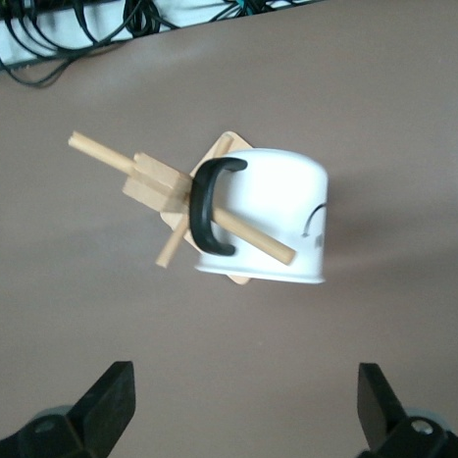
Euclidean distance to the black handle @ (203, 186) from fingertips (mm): 118
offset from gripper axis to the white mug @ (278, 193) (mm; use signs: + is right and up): (15, 85)
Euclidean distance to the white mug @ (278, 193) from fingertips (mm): 133
